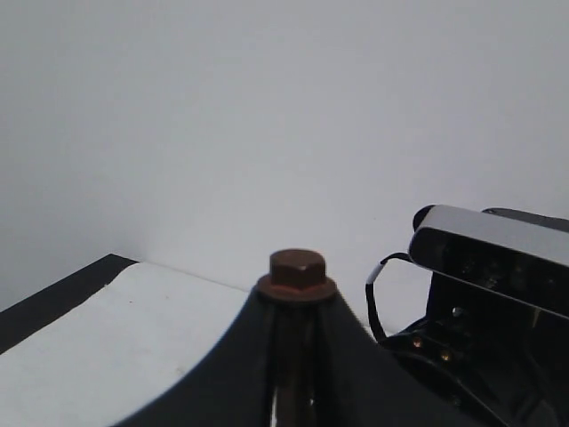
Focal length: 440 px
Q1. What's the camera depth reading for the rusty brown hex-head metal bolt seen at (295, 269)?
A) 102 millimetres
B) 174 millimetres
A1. A

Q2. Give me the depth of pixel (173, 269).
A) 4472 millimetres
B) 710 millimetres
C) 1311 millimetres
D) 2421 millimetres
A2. B

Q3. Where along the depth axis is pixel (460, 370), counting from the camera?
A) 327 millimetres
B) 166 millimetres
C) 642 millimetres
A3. B

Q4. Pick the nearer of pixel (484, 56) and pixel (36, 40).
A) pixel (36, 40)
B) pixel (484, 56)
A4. B

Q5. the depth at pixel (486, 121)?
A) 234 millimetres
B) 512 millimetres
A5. B

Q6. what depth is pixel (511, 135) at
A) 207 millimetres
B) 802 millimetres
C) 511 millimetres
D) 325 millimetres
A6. C

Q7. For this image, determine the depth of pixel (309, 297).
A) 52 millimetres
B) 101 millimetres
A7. B

